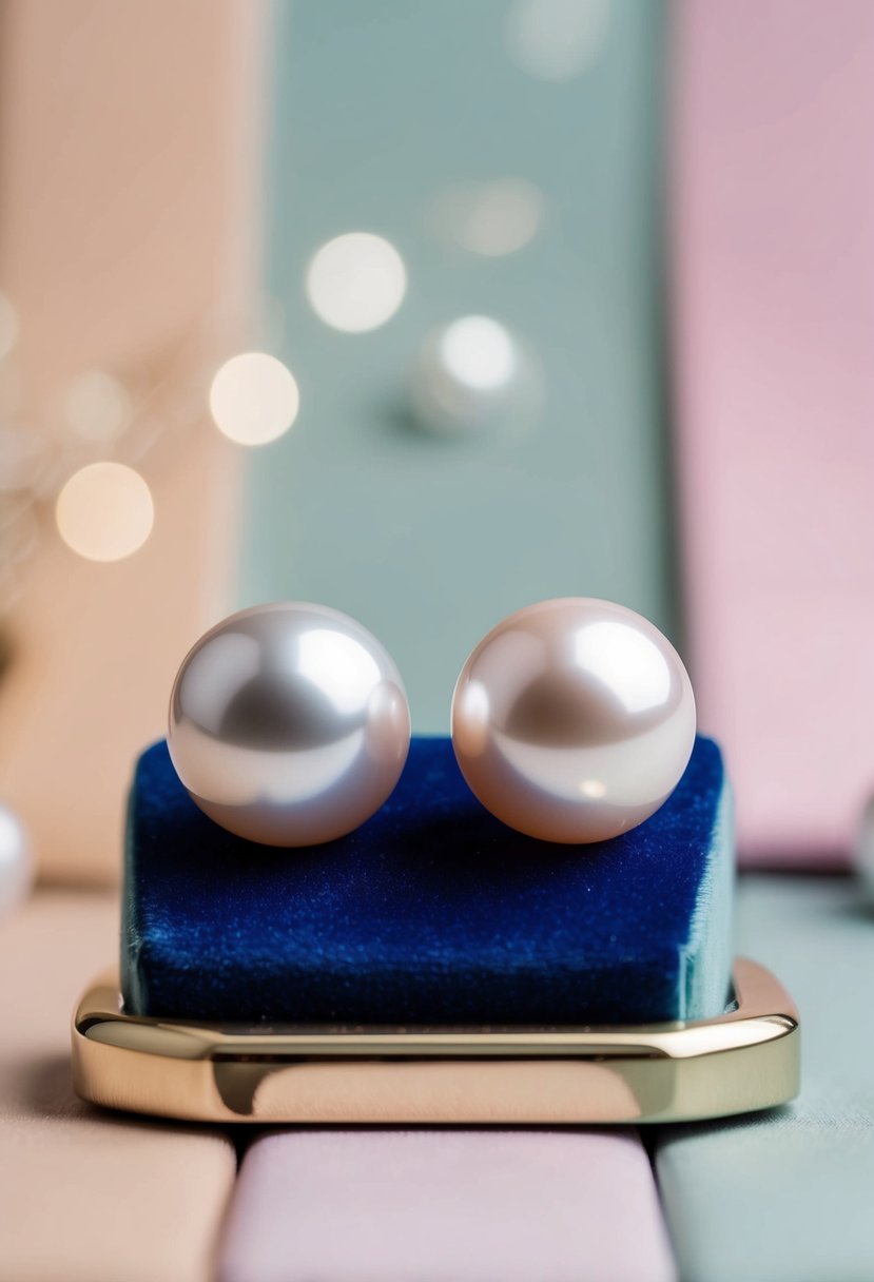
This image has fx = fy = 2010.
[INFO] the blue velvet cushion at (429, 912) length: 26 millimetres
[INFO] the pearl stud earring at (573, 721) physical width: 10 millimetres
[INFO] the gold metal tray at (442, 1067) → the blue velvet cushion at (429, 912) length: 7 millimetres
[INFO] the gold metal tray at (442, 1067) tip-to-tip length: 30 millimetres
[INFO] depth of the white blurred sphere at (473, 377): 140 millimetres
